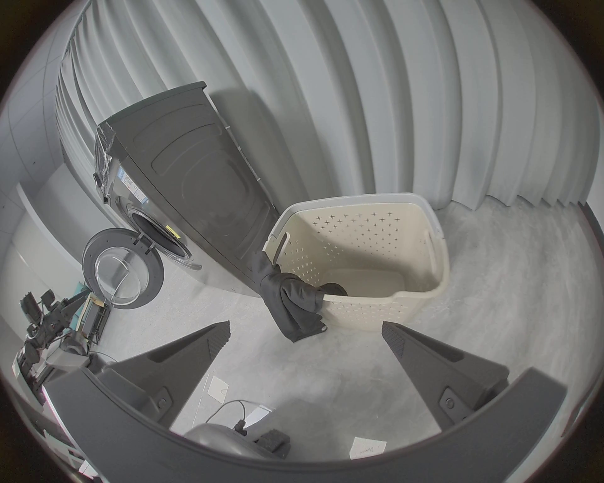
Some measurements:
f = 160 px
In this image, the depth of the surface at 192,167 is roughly 40.2 centimetres.
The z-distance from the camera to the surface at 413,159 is 55.7 centimetres.
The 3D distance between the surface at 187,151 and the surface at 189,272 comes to 70.1 centimetres.
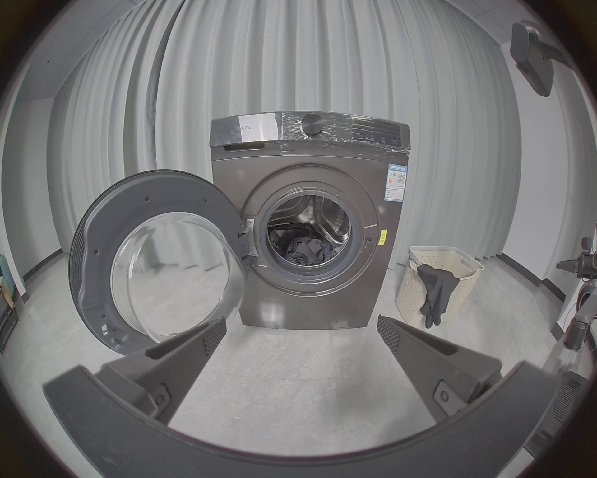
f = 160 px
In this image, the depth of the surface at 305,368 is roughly 52.0 centimetres.
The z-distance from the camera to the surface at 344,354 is 57.2 centimetres.
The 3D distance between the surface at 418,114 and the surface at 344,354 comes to 137.0 centimetres.
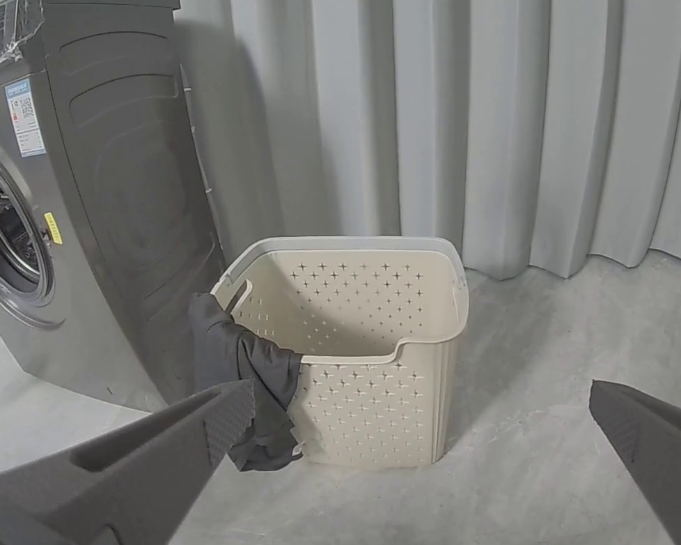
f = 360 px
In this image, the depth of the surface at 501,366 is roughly 78.5 centimetres.
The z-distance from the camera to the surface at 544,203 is 89.6 centimetres.
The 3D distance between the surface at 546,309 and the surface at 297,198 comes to 75.4 centimetres.
